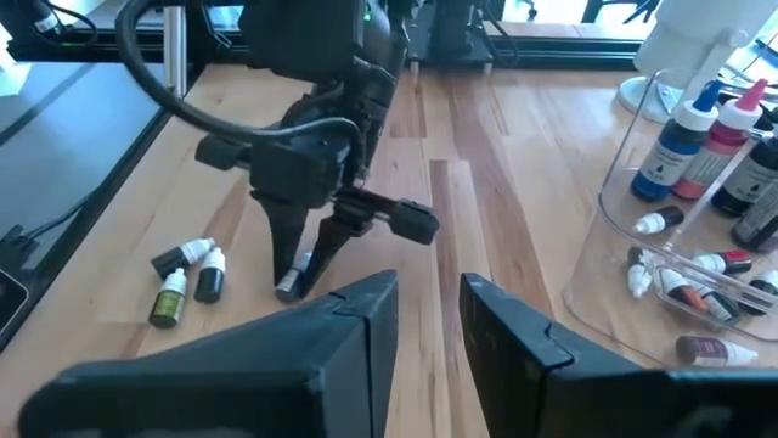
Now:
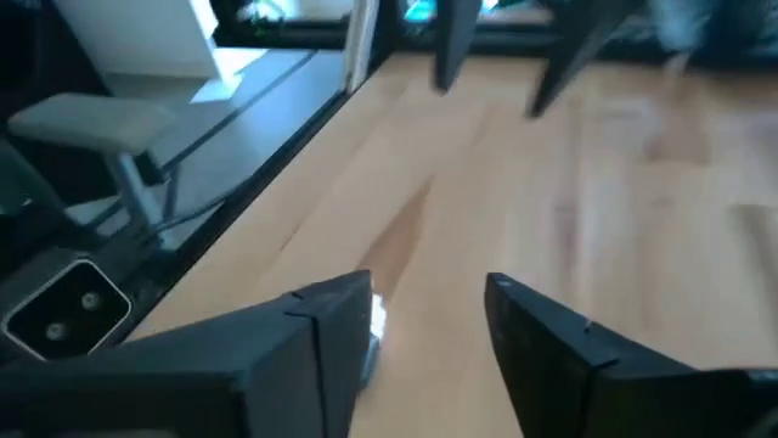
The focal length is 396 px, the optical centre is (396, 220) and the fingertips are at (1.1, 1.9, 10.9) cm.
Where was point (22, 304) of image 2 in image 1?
out of view
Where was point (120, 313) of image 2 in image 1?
[21, 298]
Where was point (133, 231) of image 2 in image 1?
[14, 238]
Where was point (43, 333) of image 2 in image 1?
out of view
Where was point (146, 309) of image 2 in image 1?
[38, 296]
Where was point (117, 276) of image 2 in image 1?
[11, 272]
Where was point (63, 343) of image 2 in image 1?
out of view
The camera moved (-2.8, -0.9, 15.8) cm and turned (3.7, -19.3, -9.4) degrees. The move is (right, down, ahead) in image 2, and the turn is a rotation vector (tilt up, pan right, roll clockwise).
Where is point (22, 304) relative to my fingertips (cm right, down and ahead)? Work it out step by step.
In image 1: out of view, so can't triangulate
Depth by eye ≈ 17.5 cm
Right of the camera ≈ -16.7 cm
Down from the camera ≈ 3.8 cm
Offset = (right, down, depth) - fingertips = (-16.7, 3.8, 17.5) - (1.1, 1.9, 10.9) = (-17.8, 1.9, 6.6) cm
Is that point where the fingertips would close? no
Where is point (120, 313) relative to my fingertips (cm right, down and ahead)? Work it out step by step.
In image 1: (21, 298)
Lens distortion: small
Corrected for the turn = (21, 298) rotated by (-3.7, 19.3, 9.4) degrees = (209, 265)
Shift in x = 209 - 120 = 89 px
Pixels from centre = 209 - 396 = -187 px
Depth = (focal length * move right - pixels from centre * move ahead) / shift = (396 * (-2.8) - (-187) * 15.8) / 89 = (-1108.8 - (-2954.6)) / 89 = 1845.8 / 89 = 20.7 cm
Right of the camera ≈ -14.6 cm
Down from the camera ≈ 4.9 cm
Offset = (right, down, depth) - fingertips = (-14.6, 4.9, 20.7) - (1.1, 1.9, 10.9) = (-15.7, 3.0, 9.8) cm
Is that point where the fingertips would close? no
